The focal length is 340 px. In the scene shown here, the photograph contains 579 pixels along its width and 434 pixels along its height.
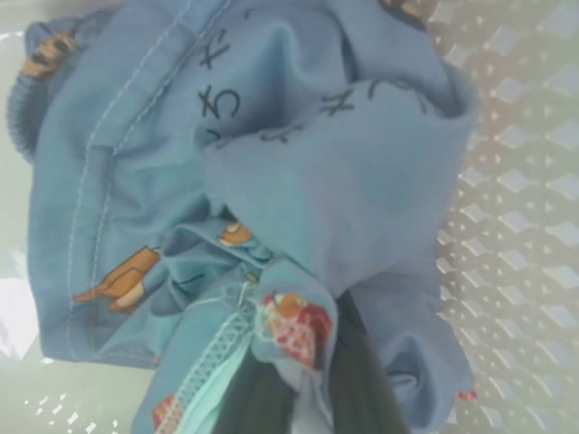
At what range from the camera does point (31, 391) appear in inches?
6.52

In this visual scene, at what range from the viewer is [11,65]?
0.448 feet

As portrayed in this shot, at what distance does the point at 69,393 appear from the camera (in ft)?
0.553

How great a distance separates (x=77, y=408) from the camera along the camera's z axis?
0.555 ft

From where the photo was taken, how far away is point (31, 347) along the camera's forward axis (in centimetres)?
16.4
